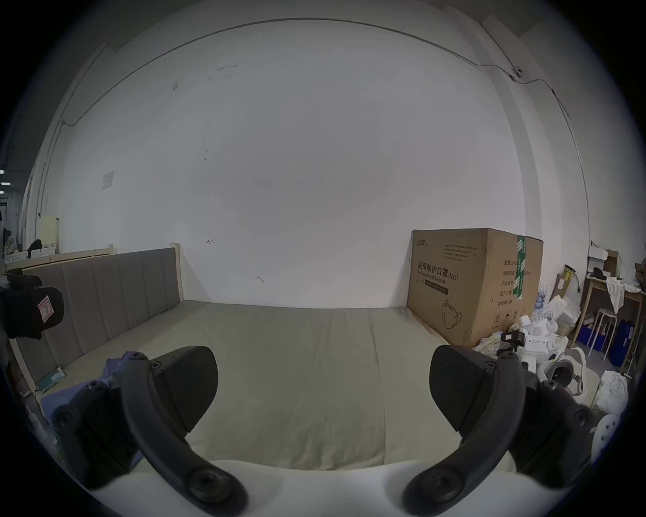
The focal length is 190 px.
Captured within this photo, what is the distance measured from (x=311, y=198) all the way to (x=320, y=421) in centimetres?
100.8

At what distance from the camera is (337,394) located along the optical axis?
1.415 feet

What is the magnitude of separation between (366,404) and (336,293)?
740mm

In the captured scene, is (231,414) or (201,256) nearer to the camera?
(231,414)

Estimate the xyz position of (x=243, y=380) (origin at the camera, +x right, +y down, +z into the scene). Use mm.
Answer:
(-231, 354, 453)

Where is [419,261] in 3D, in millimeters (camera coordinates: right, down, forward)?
(561, 16, 1021)

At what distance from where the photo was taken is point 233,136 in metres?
0.970

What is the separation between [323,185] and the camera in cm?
103.4

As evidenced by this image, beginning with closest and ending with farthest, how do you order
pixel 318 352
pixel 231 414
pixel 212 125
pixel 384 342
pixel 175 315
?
1. pixel 231 414
2. pixel 318 352
3. pixel 384 342
4. pixel 175 315
5. pixel 212 125

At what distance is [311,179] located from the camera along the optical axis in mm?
1027

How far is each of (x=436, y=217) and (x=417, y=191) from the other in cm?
20.8

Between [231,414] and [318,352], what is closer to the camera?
[231,414]

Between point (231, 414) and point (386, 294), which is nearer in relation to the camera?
point (231, 414)

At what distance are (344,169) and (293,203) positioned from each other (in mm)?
353

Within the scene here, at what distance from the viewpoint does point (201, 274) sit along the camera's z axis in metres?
1.063

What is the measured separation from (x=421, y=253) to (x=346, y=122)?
35.86 inches

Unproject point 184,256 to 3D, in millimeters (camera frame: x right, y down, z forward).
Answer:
(-903, -15, 1043)

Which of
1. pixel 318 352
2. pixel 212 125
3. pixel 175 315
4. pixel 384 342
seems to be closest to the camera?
pixel 318 352

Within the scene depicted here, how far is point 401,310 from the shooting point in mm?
1066

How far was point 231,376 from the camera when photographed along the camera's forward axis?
18.21 inches

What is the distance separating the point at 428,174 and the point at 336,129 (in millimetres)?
640

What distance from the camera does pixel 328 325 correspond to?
871 mm

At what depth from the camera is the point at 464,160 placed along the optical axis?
1005mm
